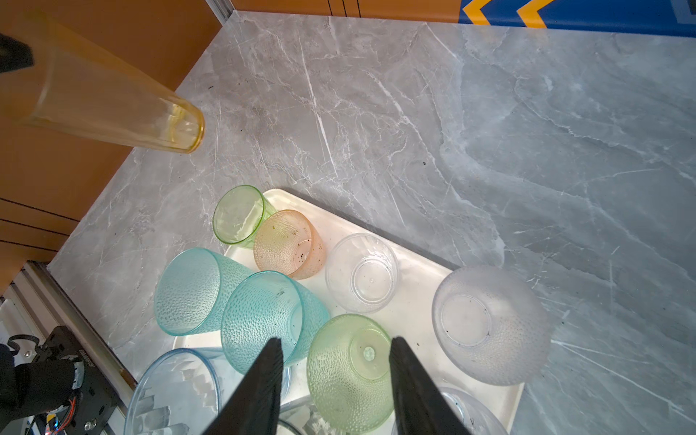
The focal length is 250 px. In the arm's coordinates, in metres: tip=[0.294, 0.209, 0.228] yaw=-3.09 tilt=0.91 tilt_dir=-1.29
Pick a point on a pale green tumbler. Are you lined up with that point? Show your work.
Pale green tumbler: pixel (350, 372)
Spot straight below the gripper: (377, 336)
Gap right in the image ≈ -0.023 m
Gap up in the image ≈ -0.025 m
Image right, in the arm's axes = (cos(yaw), sin(yaw)) = (cos(-3.09), sin(-3.09)) = (-0.999, -0.052)
Image up, in the arm's axes = (-sin(yaw), cos(yaw)) = (0.052, -0.999)
Move = gap right × image right + gap up × image up = -0.023 × (-0.999, -0.052) + (-0.025) × (0.052, -0.999) = (0.022, 0.026) m
Goal = tip + move = (0.294, 0.209) + (0.022, 0.026) = (0.316, 0.235) m
Length of the move = √(0.022² + 0.026²) = 0.034 m
Lined up (within 0.02 m)? 0.034 ≥ 0.02, so no
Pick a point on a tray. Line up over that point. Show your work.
Tray: pixel (421, 297)
Spot straight below the gripper: (377, 336)
Gap right in the image ≈ 0.041 m
Gap up in the image ≈ 0.034 m
Image right, in the arm's axes = (cos(yaw), sin(yaw)) = (cos(-3.09), sin(-3.09)) = (-0.999, -0.052)
Image up, in the arm's axes = (-sin(yaw), cos(yaw)) = (0.052, -0.999)
Move = gap right × image right + gap up × image up = 0.041 × (-0.999, -0.052) + 0.034 × (0.052, -0.999) = (-0.039, -0.036) m
Goal = tip + move = (0.294, 0.209) + (-0.039, -0.036) = (0.255, 0.173) m
Length of the move = √((-0.039)² + (-0.036)²) = 0.053 m
Lined up before the move (within 0.02 m)? 0.053 ≥ 0.02, so no
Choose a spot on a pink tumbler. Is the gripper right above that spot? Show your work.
Pink tumbler: pixel (288, 245)
Spot straight below the gripper: (377, 336)
Gap right in the image ≈ -0.095 m
Gap up in the image ≈ 0.084 m
Image right, in the arm's axes = (cos(yaw), sin(yaw)) = (cos(-3.09), sin(-3.09)) = (-0.999, -0.052)
Image up, in the arm's axes = (-sin(yaw), cos(yaw)) = (0.052, -0.999)
Move = gap right × image right + gap up × image up = -0.095 × (-0.999, -0.052) + 0.084 × (0.052, -0.999) = (0.099, -0.079) m
Goal = tip + move = (0.294, 0.209) + (0.099, -0.079) = (0.393, 0.130) m
Length of the move = √(0.099² + (-0.079)²) = 0.127 m
Lined up (within 0.02 m)? 0.127 ≥ 0.02, so no
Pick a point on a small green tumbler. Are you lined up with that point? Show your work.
Small green tumbler: pixel (239, 216)
Spot straight below the gripper: (377, 336)
Gap right in the image ≈ -0.169 m
Gap up in the image ≈ 0.127 m
Image right, in the arm's axes = (cos(yaw), sin(yaw)) = (cos(-3.09), sin(-3.09)) = (-0.999, -0.052)
Image up, in the arm's axes = (-sin(yaw), cos(yaw)) = (0.052, -0.999)
Move = gap right × image right + gap up × image up = -0.169 × (-0.999, -0.052) + 0.127 × (0.052, -0.999) = (0.175, -0.118) m
Goal = tip + move = (0.294, 0.209) + (0.175, -0.118) = (0.469, 0.091) m
Length of the move = √(0.175² + (-0.118)²) = 0.211 m
Lined up (within 0.02 m)? 0.211 ≥ 0.02, so no
